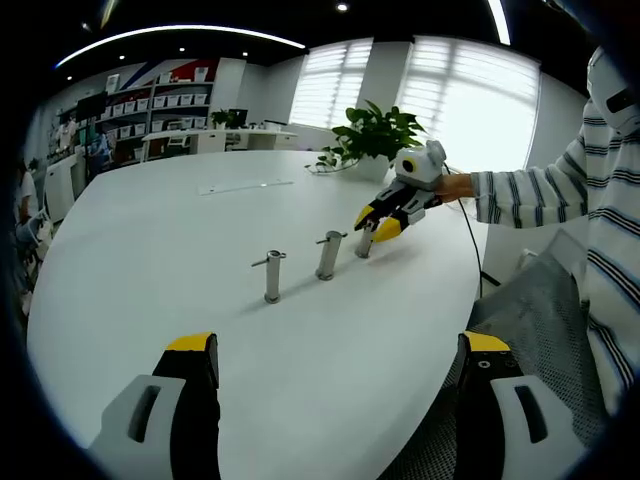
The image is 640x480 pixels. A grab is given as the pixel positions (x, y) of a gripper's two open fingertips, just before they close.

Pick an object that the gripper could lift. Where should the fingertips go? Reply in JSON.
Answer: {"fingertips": [[240, 277], [296, 276]]}

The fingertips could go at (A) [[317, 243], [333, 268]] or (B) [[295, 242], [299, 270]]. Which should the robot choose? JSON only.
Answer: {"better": "A", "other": "misses"}

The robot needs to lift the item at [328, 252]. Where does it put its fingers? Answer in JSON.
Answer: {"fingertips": [[313, 245], [345, 265]]}

